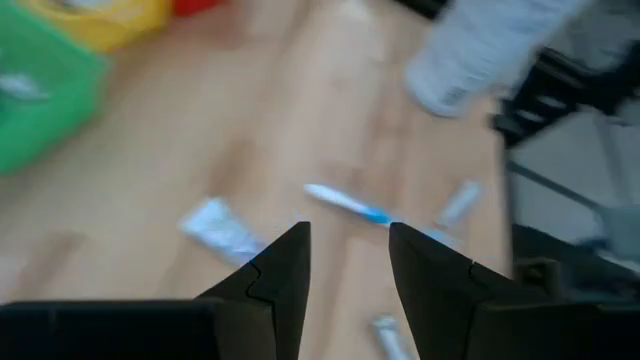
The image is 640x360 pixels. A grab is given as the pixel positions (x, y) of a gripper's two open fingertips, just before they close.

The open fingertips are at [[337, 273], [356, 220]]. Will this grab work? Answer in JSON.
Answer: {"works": false, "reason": "misses"}

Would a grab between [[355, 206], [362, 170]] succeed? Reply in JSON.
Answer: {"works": false, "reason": "finger_hits_object"}

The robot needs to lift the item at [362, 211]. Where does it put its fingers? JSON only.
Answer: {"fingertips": [[341, 230], [358, 184]]}

